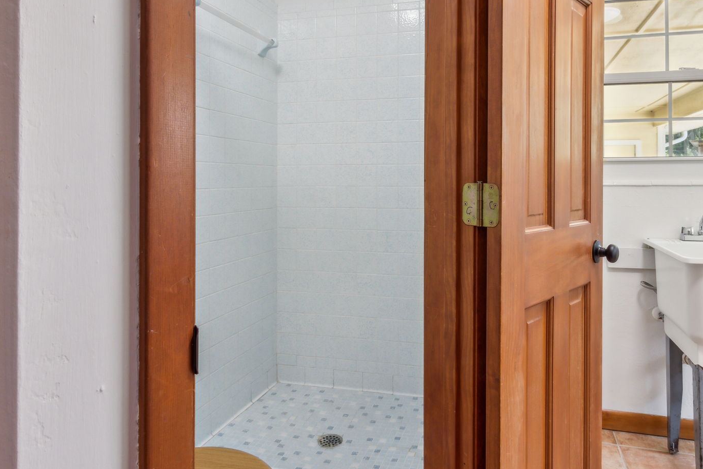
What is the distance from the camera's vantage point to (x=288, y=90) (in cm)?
237

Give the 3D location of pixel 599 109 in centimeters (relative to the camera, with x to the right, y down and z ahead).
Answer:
(68, -34, 129)

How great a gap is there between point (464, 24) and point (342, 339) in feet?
5.66

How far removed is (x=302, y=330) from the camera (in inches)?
97.1

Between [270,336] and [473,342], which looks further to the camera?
[270,336]

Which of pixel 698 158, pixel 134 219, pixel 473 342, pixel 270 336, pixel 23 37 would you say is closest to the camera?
pixel 23 37

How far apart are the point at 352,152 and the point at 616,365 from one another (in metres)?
1.47

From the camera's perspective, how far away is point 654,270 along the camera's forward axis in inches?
78.7

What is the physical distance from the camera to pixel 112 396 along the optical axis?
0.49 m

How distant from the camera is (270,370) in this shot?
8.04 feet

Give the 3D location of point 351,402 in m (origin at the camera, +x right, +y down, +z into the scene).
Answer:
(0.01, 0.73, 2.28)

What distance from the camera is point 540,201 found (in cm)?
108

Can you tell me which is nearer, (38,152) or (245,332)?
(38,152)

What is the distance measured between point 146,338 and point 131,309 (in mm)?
32

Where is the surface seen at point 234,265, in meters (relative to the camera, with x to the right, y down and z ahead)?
(-0.49, 0.12, 2.17)

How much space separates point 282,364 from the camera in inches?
98.4

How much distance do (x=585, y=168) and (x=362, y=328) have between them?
138 cm

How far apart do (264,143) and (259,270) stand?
0.58 meters

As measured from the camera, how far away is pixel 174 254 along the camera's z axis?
0.53 m

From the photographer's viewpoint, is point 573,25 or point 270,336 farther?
point 270,336

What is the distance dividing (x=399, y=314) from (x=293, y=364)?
1.90 feet

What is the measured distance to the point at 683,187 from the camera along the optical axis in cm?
193

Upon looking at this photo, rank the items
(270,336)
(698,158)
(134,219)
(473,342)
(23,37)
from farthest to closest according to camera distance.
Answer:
(270,336)
(698,158)
(473,342)
(134,219)
(23,37)
